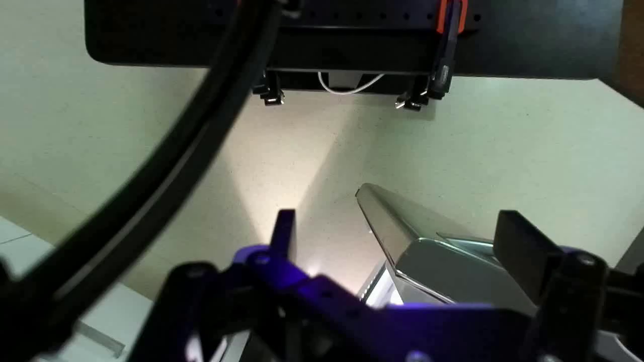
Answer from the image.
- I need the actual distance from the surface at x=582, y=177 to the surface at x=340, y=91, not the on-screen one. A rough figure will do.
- The vector from the surface at x=582, y=177 to the surface at x=340, y=91 has a length of 82 centimeters.
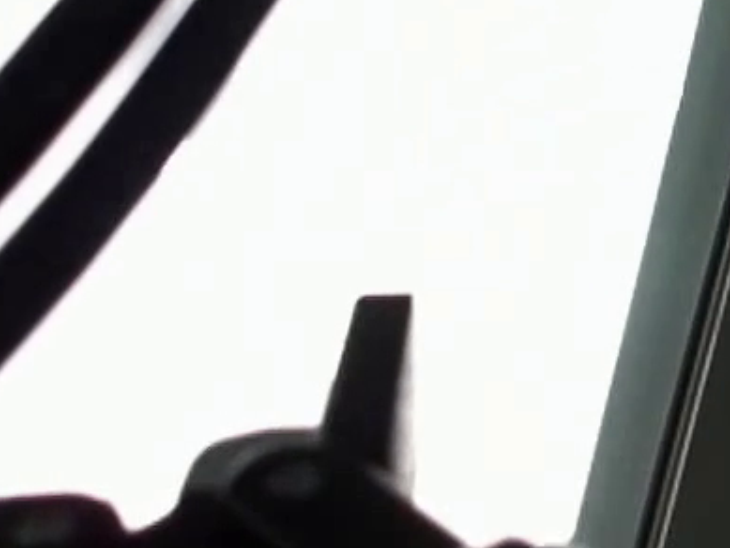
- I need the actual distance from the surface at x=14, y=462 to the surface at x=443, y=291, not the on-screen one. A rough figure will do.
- The vector from the surface at x=14, y=462 to the surface at x=443, y=291 has a length of 29 centimeters.
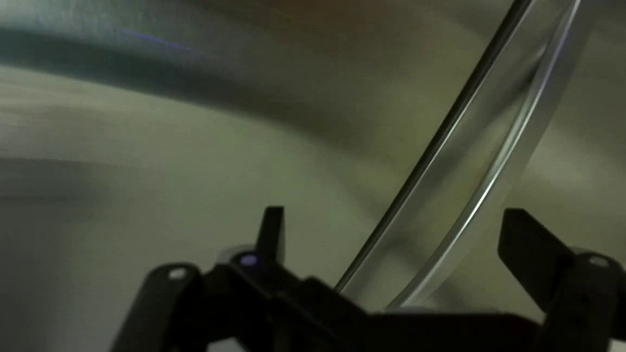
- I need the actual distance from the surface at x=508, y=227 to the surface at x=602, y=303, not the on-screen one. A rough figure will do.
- The vector from the surface at x=508, y=227 to the surface at x=602, y=303 has a length of 7 centimeters.
